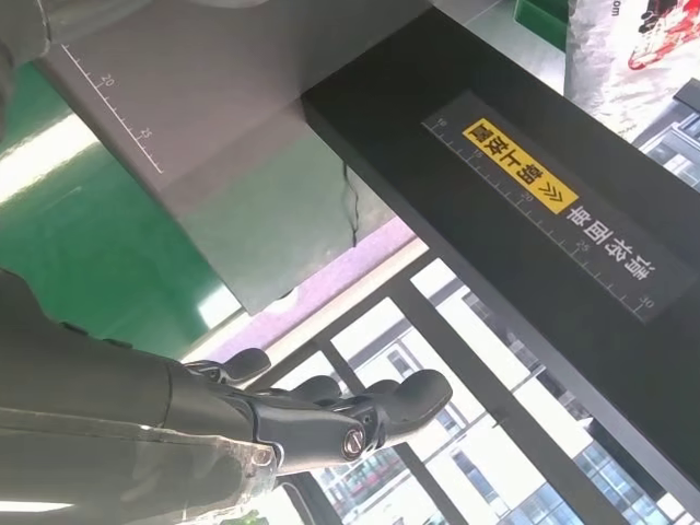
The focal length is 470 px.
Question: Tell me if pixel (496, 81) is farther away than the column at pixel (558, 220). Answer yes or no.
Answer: yes

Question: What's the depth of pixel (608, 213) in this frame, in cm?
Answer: 32.0cm

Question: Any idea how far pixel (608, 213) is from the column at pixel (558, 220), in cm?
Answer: 3.2cm

